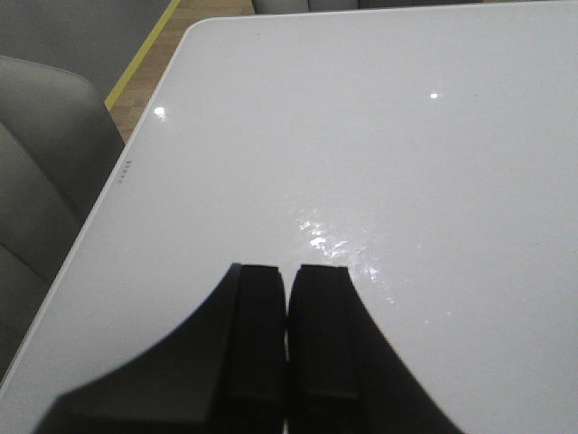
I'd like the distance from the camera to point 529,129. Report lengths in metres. Relative to the camera, point 529,129 sits at a depth of 0.546 metres.
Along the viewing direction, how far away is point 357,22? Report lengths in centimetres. Measured from the camera, point 357,22 is 76.1 centimetres away.
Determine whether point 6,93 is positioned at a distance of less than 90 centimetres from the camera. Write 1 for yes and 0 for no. 1
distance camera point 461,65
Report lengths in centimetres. The z-distance from the camera to point 461,65 is 64.7 centimetres.
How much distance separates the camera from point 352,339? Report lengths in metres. From where the picture was taken, point 352,339 is about 0.086 metres away.
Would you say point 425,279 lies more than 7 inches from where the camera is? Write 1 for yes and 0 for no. 1
